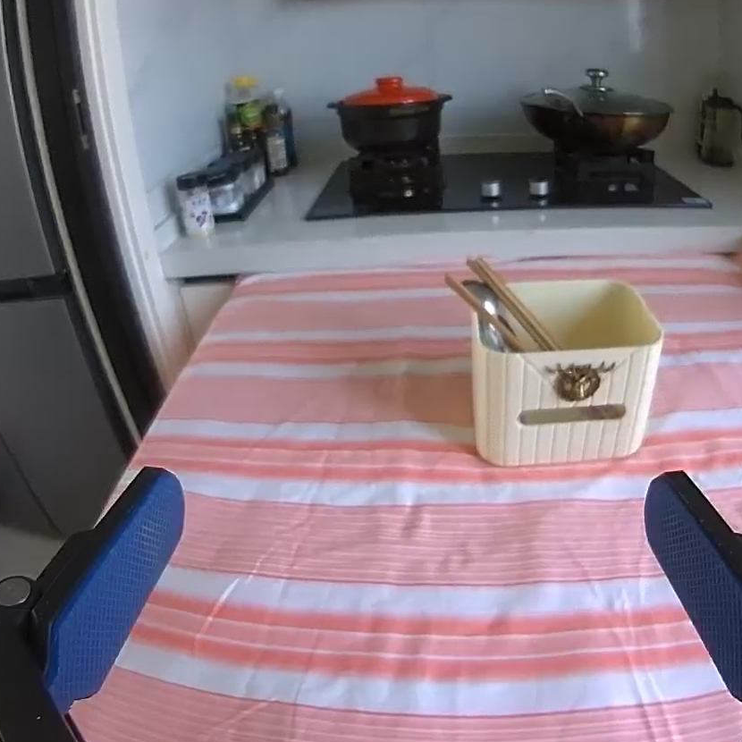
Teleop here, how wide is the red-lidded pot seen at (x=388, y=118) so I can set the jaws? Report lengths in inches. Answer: 8.0 in
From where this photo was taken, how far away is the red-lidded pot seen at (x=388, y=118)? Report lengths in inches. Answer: 40.1 in
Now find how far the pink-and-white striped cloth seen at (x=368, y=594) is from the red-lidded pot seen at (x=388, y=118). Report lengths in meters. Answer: 0.869 m
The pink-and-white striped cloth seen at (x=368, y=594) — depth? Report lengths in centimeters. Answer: 38.3 cm
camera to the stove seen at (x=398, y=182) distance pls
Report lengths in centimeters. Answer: 106.8 cm
